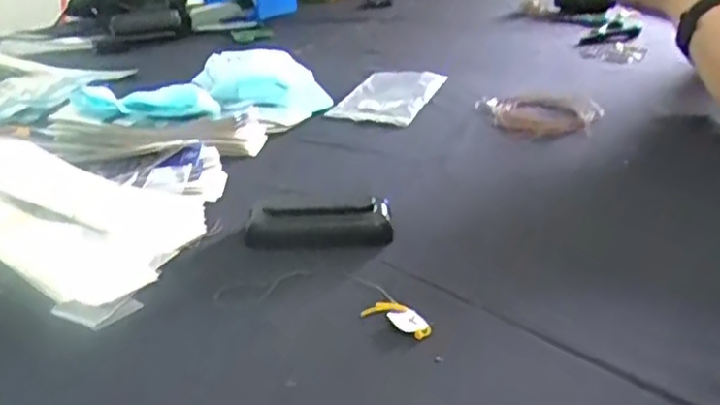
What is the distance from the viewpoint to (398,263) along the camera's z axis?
18.84 inches

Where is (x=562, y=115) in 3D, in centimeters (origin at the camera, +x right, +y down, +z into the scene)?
(22.2, -9.5, 75.4)

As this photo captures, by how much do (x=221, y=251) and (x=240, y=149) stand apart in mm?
194

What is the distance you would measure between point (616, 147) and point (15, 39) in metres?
0.954

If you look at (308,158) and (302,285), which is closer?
(302,285)

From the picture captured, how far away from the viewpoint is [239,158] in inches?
26.64

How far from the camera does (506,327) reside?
417mm

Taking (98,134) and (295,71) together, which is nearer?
(98,134)

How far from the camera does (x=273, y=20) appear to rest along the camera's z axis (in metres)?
1.307

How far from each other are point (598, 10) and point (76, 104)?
0.865 metres

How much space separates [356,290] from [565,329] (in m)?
0.135

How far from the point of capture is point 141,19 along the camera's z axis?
3.792ft

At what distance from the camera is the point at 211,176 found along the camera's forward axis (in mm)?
594

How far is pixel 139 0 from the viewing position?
1.208 metres

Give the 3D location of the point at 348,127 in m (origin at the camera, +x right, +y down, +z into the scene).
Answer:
(-0.012, -0.081, 0.743)

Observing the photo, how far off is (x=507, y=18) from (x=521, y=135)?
0.453 meters

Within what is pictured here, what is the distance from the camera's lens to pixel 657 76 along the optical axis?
0.869 metres

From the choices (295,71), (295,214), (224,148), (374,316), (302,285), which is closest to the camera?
(374,316)

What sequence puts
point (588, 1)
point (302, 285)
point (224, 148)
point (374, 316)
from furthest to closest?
point (588, 1) → point (224, 148) → point (302, 285) → point (374, 316)

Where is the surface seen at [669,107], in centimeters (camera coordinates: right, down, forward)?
(35.5, -11.0, 79.0)

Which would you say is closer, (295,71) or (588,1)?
(295,71)

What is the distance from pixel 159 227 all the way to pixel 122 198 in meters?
0.045

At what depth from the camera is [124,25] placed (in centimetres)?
112.8
